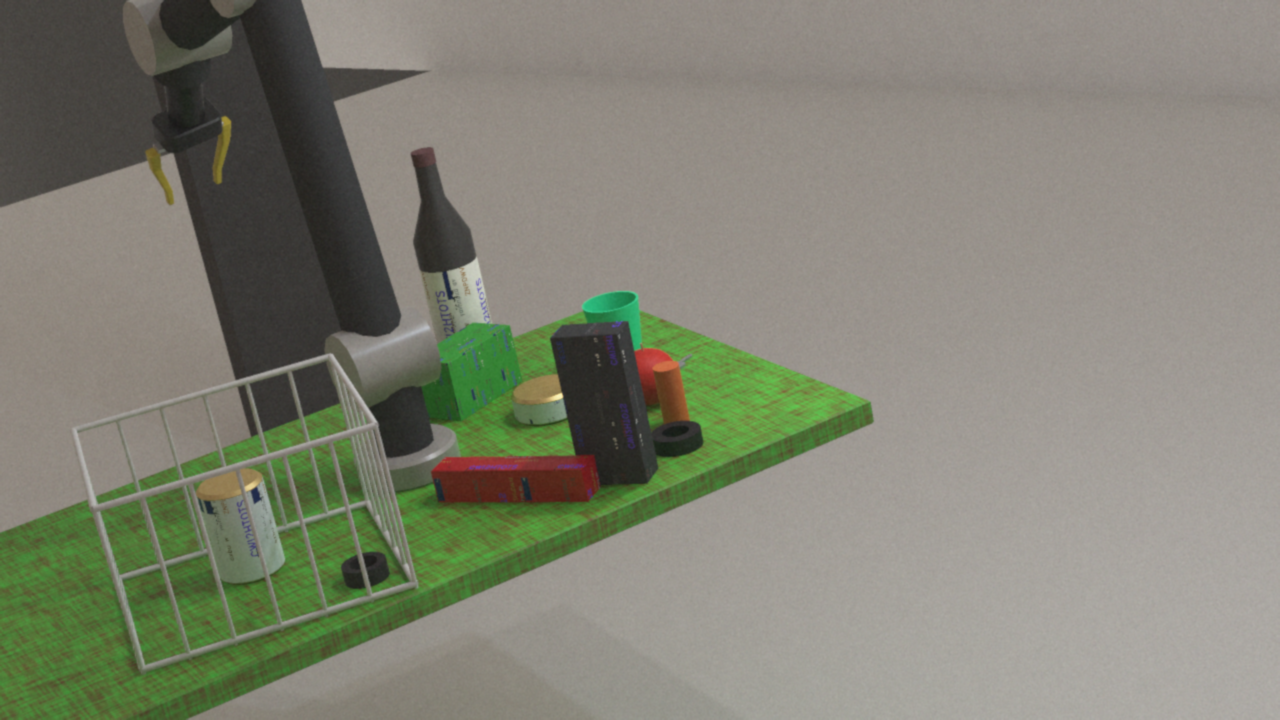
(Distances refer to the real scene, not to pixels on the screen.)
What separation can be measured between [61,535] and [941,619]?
1.35 m

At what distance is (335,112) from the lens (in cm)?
258.5

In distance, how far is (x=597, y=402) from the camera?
251.3 cm

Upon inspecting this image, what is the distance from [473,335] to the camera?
2869 mm

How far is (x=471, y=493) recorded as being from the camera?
257.4cm

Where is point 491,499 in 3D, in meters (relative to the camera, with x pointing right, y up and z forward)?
(-0.168, -0.157, 2.567)

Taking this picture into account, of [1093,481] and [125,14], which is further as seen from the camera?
[1093,481]

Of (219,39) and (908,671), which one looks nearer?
(219,39)

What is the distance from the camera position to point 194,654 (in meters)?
2.34

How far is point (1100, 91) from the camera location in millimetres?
5855

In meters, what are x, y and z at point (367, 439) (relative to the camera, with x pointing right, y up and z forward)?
(-0.292, -0.085, 2.439)

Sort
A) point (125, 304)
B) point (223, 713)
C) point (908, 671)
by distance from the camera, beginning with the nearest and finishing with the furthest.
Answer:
point (908, 671), point (223, 713), point (125, 304)

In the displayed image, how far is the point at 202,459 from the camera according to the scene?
2868 mm

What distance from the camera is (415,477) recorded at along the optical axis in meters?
2.64

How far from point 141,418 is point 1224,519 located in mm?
2430

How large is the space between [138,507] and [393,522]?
48.3 centimetres

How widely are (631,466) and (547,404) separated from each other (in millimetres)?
240
